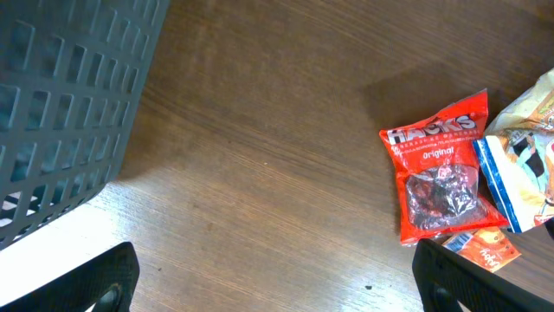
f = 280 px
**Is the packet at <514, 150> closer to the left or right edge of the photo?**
right

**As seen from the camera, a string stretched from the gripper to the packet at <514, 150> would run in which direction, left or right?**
right

